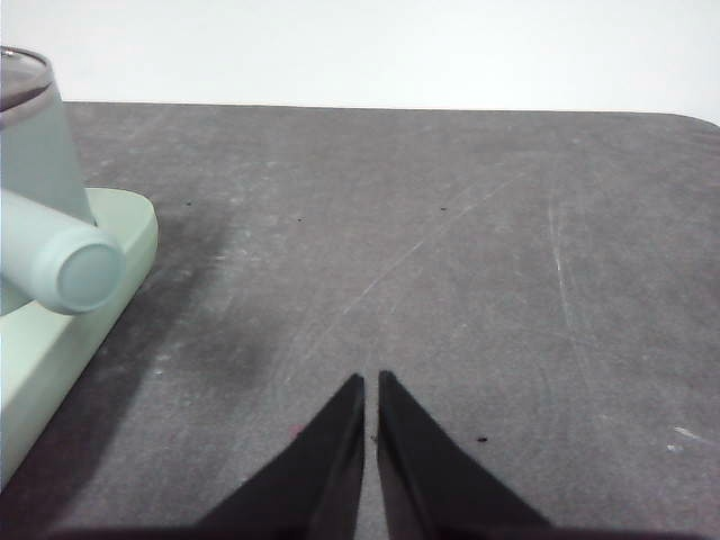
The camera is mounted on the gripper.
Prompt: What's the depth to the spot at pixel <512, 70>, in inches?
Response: 25.5

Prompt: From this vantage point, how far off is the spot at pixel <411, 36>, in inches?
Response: 24.9

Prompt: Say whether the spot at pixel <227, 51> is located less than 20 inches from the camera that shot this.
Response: No

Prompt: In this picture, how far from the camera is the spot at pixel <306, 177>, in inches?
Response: 19.5

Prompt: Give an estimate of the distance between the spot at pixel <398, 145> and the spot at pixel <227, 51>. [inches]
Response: 10.5

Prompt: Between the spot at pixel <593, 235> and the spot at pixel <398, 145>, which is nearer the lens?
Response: spot at pixel <593, 235>

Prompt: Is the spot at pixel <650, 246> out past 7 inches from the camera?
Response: Yes

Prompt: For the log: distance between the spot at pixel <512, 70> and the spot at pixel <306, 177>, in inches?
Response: 13.0

